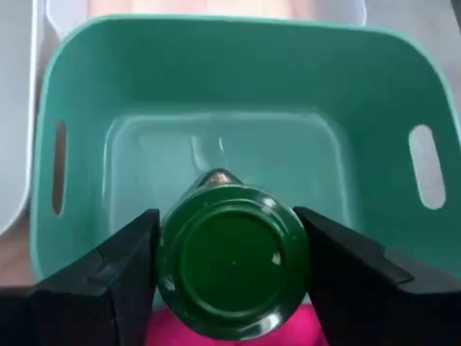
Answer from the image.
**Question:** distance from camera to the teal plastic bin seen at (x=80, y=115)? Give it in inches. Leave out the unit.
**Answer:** 7.0

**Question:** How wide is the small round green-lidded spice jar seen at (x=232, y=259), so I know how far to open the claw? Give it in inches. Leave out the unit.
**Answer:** 1.8

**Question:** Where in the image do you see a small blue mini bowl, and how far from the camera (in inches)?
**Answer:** Small blue mini bowl not found.

